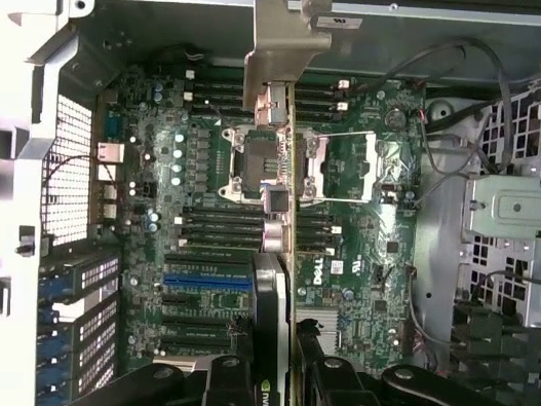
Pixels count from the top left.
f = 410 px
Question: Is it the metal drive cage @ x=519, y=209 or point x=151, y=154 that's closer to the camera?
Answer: The metal drive cage @ x=519, y=209

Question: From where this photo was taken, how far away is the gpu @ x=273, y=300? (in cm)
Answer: Approximately 13.9 centimetres

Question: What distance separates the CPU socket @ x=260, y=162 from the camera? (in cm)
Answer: Approximately 39.3 centimetres

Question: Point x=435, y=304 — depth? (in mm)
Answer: Approximately 420 millimetres

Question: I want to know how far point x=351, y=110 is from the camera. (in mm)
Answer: Approximately 398 millimetres

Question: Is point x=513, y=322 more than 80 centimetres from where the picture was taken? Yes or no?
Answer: No

